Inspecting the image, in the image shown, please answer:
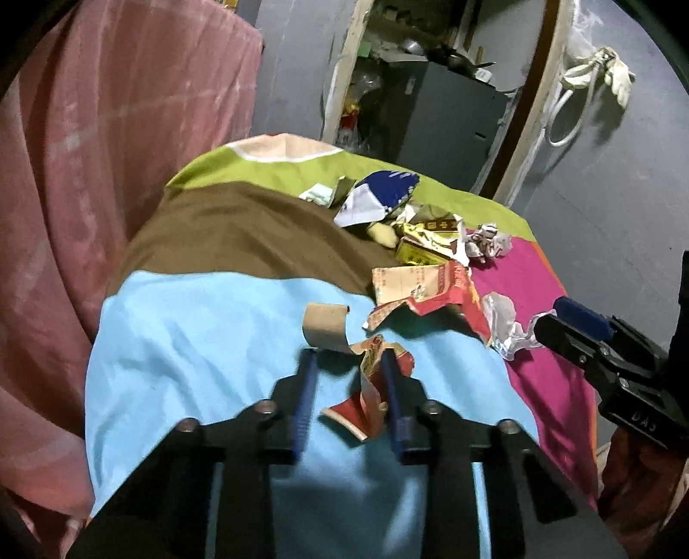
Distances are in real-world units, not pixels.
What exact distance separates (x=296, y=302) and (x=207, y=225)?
0.291ft

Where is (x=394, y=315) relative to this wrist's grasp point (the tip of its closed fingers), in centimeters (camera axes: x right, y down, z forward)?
(2.8, -2.0, 1.8)

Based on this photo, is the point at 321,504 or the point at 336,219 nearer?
the point at 321,504

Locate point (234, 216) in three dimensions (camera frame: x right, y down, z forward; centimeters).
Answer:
(-8.3, -5.5, 18.0)

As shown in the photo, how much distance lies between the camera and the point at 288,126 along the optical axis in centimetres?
62.4

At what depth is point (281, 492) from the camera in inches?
3.23

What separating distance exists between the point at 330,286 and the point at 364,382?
0.062 metres

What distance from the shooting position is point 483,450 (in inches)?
2.52

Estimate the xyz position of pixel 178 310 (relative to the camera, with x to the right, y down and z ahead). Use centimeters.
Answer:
(-8.8, 1.1, 11.8)

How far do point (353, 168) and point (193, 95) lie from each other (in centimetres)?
24.3

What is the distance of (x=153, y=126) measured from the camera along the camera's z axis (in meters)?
0.173

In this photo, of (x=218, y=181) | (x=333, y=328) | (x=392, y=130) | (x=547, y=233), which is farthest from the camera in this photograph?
(x=392, y=130)

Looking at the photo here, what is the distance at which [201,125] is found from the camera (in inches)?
10.53

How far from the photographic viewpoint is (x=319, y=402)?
0.114 m

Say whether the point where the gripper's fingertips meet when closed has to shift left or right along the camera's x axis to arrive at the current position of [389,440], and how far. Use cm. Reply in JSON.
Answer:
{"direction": "right", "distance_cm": 2.0}

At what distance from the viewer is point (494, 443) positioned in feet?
0.209

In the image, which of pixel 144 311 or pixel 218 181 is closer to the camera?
pixel 144 311

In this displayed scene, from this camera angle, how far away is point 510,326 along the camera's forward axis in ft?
0.480

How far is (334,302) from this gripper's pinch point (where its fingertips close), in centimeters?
3.3

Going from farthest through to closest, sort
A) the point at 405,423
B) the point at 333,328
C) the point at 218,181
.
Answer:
the point at 218,181
the point at 333,328
the point at 405,423

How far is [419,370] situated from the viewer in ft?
0.434

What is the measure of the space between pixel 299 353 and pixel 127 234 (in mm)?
238

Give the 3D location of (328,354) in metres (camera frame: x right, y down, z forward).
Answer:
(-0.008, 0.033, 0.129)

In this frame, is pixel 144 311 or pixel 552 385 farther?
pixel 552 385

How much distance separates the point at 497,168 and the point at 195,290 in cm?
113.0

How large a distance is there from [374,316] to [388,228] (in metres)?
0.112

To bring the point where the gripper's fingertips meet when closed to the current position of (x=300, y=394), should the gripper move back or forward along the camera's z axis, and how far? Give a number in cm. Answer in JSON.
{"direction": "back", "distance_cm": 4.2}
